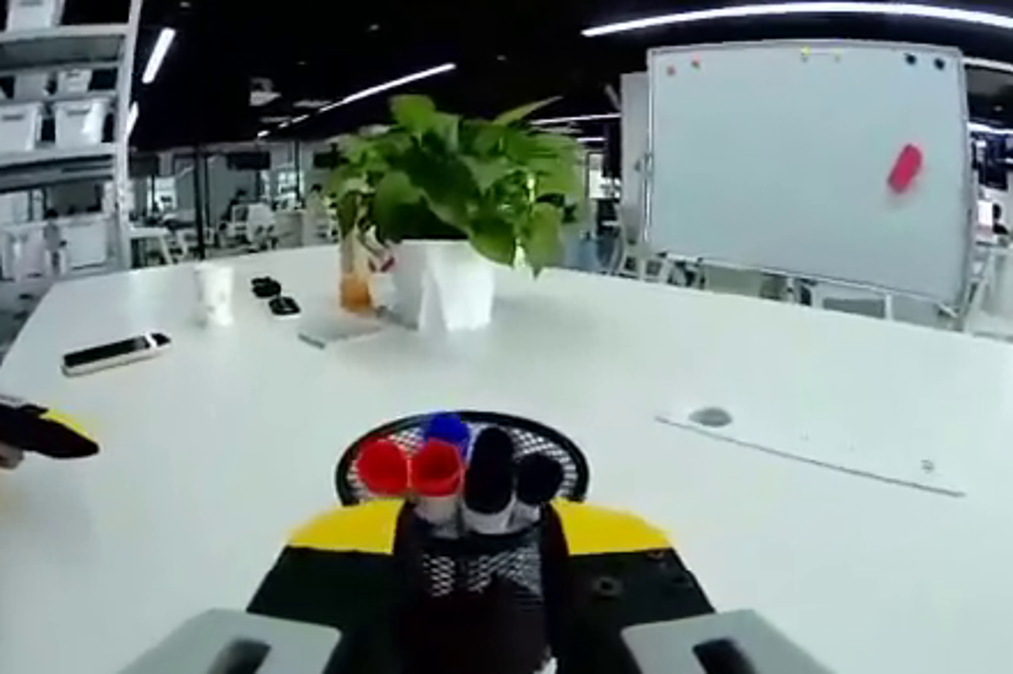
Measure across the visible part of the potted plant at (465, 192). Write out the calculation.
Actual size: about 27.8 cm
Edge pixels: (390, 245), (551, 133)
Apparent size = sqrt((551 - 390)^2 + (245 - 133)^2) = 196 px
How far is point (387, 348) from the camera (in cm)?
61.6
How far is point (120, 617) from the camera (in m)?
0.158
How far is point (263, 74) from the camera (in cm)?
470.0
